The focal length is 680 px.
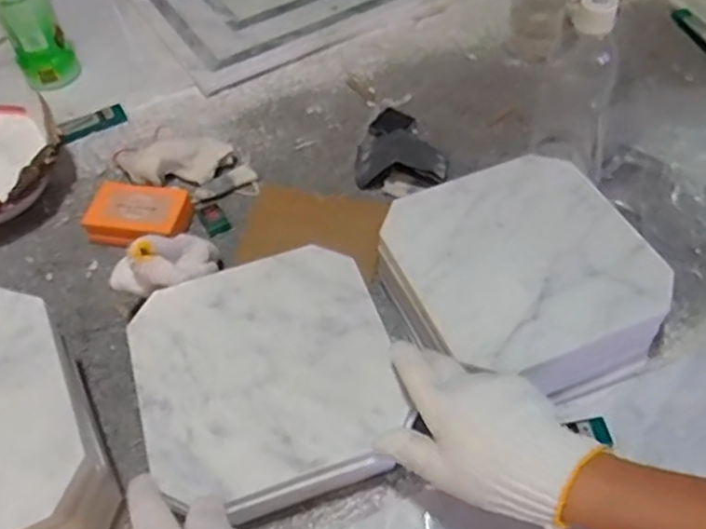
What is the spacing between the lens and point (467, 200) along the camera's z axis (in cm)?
61.1

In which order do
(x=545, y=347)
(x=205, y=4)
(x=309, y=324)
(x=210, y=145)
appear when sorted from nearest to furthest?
(x=545, y=347)
(x=309, y=324)
(x=210, y=145)
(x=205, y=4)

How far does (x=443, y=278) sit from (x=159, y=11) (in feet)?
2.05

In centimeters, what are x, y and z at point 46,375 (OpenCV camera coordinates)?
(-21.7, 7.9, 48.1)

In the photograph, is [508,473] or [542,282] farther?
[542,282]

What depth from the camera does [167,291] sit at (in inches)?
23.31

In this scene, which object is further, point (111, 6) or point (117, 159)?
point (111, 6)

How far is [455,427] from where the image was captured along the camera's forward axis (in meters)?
0.44

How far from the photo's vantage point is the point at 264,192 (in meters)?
0.73

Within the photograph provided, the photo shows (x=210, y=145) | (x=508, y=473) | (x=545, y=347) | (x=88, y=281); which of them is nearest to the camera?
(x=508, y=473)

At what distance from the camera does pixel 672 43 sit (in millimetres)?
862

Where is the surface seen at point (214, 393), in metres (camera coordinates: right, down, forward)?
(-0.107, 0.100, 0.524)

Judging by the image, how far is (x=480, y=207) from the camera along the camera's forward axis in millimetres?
600

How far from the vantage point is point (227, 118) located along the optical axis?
81.6cm

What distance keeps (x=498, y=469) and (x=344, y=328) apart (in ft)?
0.62

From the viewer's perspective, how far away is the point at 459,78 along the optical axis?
846 mm

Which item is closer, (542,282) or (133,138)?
(542,282)

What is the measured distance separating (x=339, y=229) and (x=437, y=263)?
152mm

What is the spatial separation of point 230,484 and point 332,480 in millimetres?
74

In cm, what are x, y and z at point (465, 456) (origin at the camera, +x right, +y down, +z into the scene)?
(7.1, 12.1, 42.6)

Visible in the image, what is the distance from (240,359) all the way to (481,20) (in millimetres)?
605

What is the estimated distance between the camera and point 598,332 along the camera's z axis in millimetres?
509

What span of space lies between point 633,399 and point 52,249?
57.2cm
